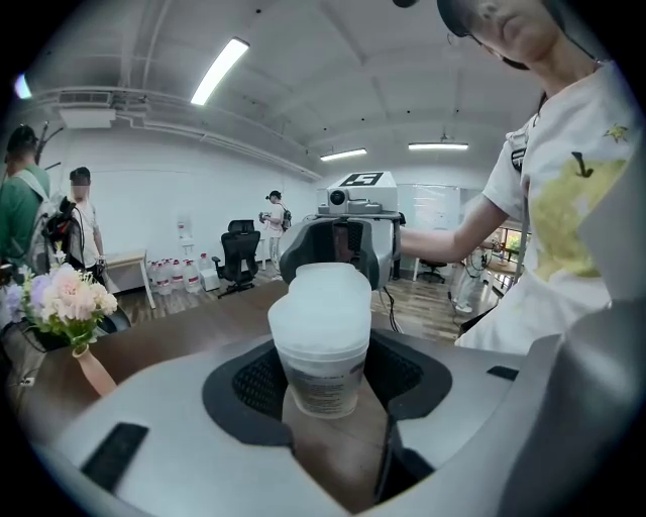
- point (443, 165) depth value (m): 2.9
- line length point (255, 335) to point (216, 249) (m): 3.0
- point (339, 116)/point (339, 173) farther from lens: point (339, 173)
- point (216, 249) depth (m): 2.7
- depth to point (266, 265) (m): 3.6
